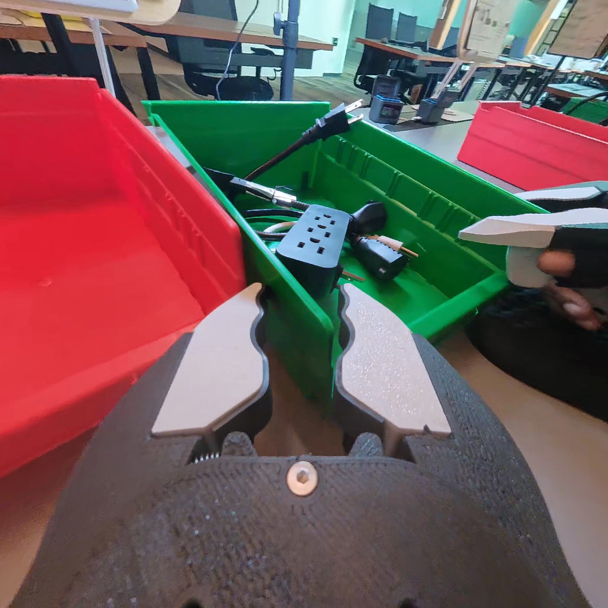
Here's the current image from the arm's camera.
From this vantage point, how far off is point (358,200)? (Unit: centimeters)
31.0 centimeters

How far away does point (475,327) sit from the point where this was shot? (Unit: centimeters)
23.0 centimeters

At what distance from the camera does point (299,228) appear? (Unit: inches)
7.2 inches

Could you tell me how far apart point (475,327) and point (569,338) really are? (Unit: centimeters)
7.8 centimeters

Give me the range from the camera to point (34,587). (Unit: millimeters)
40 millimeters

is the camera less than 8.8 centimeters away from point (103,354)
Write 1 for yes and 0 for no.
0

